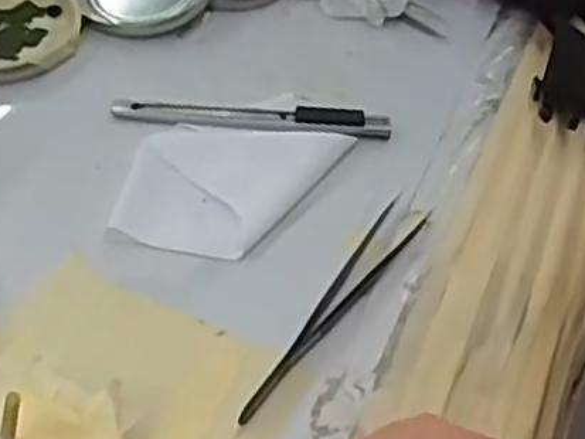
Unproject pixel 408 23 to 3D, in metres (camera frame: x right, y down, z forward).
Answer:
(0.062, -0.104, 0.483)

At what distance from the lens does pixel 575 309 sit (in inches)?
14.45

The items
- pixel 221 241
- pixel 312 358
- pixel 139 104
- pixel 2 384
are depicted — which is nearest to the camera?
pixel 2 384

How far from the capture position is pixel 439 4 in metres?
0.502

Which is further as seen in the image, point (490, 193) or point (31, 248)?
point (490, 193)

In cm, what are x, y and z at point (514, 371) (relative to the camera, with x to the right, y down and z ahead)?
(8.1, 5.5, 33.9)

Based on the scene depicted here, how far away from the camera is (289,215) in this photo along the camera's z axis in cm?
38.1

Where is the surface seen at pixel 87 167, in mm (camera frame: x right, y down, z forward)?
(-88, -22, 391)

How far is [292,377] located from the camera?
32.9 cm

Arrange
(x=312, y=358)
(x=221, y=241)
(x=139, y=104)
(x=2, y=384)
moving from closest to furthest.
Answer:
(x=2, y=384) → (x=312, y=358) → (x=221, y=241) → (x=139, y=104)

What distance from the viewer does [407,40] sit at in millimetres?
476

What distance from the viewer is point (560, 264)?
1.244 ft

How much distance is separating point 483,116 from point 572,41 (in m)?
0.067

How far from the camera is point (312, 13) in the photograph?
489 millimetres

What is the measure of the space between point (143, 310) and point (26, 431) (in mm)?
81

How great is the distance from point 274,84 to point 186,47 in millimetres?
52

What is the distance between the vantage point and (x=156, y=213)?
373 millimetres

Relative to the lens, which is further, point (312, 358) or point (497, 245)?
point (497, 245)

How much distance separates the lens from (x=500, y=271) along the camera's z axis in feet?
1.210

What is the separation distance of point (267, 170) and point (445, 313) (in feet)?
0.328

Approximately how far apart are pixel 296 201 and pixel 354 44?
4.87 inches

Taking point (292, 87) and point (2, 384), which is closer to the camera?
point (2, 384)

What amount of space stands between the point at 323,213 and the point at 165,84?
105 millimetres
